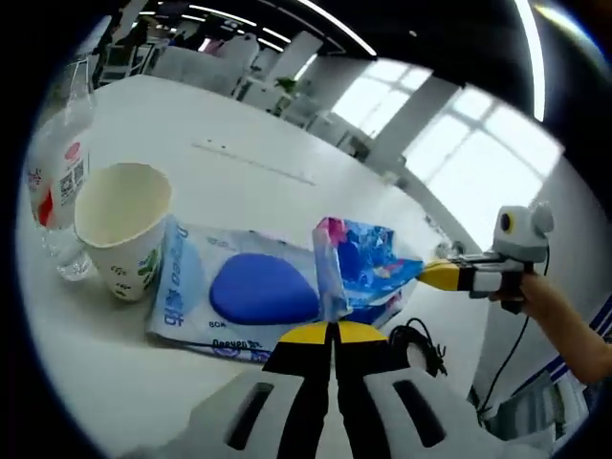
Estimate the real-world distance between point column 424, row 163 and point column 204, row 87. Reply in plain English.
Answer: The distance separating point column 424, row 163 and point column 204, row 87 is roughly 8.3 feet.
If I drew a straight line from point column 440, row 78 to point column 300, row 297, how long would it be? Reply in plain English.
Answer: As the crow flies, point column 440, row 78 to point column 300, row 297 is 11.7 feet.
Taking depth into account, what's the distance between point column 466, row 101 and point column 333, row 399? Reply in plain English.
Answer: Point column 466, row 101 and point column 333, row 399 are 10.6 feet apart.
